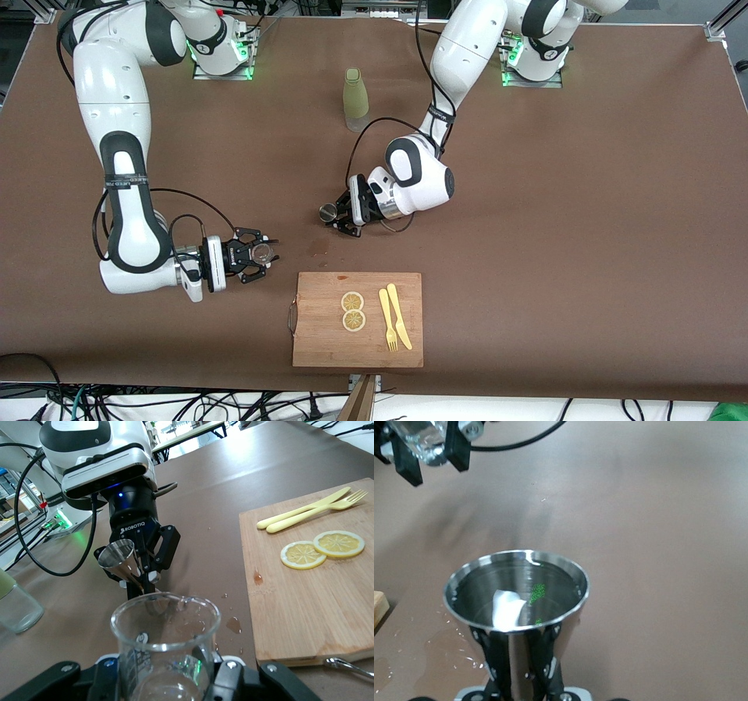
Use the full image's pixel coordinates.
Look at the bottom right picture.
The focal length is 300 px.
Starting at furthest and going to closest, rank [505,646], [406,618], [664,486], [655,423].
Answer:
[655,423], [664,486], [406,618], [505,646]

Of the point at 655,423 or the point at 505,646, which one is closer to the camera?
the point at 505,646

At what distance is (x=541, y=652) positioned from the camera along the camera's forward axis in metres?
0.09

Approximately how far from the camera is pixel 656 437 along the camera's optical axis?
2.316 feet

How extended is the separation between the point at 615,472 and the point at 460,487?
0.26 meters

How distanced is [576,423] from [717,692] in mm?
709

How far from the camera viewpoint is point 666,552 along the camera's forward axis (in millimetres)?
343

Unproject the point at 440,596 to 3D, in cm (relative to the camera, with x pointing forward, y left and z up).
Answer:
(26.7, 10.9, -3.2)

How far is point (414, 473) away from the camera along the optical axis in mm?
250

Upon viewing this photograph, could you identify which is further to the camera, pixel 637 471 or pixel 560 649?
pixel 637 471

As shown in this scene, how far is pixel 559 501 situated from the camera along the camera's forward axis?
0.42m

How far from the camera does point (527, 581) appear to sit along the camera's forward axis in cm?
11.7

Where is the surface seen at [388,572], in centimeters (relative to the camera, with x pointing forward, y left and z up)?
(28.6, 16.8, -1.1)

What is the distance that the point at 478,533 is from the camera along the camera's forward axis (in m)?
0.35

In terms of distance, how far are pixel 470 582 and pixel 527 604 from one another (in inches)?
0.95

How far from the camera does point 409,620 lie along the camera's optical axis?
9.57 inches

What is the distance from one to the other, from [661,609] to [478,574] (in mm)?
205
